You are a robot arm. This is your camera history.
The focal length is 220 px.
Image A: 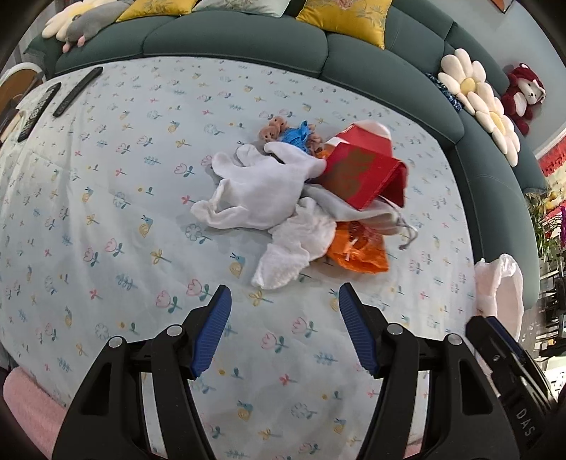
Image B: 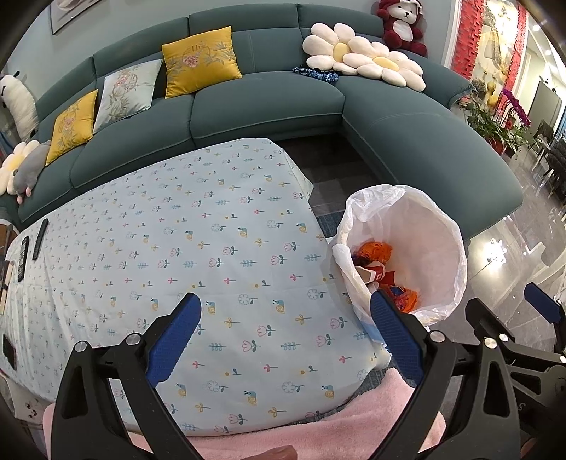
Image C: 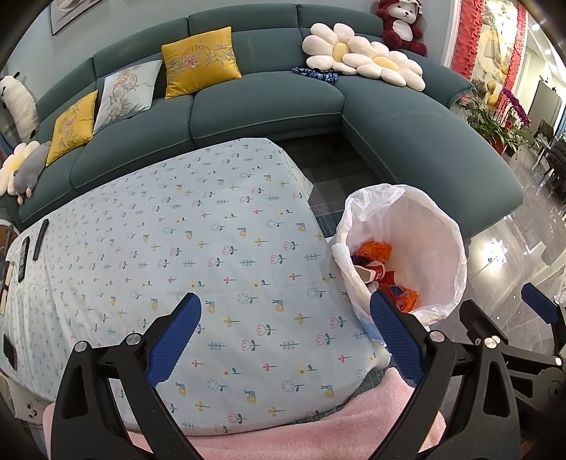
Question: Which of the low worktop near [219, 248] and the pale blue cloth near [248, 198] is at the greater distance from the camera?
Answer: The pale blue cloth

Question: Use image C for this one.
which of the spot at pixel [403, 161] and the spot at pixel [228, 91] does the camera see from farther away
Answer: The spot at pixel [228, 91]

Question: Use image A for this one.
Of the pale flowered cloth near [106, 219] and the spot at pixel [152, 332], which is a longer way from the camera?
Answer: The pale flowered cloth near [106, 219]

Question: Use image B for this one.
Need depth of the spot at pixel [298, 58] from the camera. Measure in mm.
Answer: 1049 millimetres

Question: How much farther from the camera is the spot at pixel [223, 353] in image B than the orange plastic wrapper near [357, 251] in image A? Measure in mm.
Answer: 44 millimetres

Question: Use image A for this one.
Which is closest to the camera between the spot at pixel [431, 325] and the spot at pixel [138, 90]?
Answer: The spot at pixel [431, 325]

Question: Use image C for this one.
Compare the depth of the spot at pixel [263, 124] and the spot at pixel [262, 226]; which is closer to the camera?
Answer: The spot at pixel [262, 226]

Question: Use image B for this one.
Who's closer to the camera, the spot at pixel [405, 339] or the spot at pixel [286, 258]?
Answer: The spot at pixel [405, 339]

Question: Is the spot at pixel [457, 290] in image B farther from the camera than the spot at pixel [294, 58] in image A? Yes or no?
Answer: No

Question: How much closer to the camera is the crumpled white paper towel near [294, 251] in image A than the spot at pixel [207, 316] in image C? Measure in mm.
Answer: 101 millimetres

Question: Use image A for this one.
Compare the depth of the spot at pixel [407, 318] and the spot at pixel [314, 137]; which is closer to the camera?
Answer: The spot at pixel [407, 318]

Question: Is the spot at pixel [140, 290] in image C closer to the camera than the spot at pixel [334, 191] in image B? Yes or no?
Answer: Yes

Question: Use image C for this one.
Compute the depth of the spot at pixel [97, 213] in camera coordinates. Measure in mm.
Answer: 402 millimetres

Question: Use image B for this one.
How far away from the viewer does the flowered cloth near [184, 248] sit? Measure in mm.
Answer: 343 millimetres

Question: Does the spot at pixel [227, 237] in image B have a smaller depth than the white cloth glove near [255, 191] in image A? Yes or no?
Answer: No

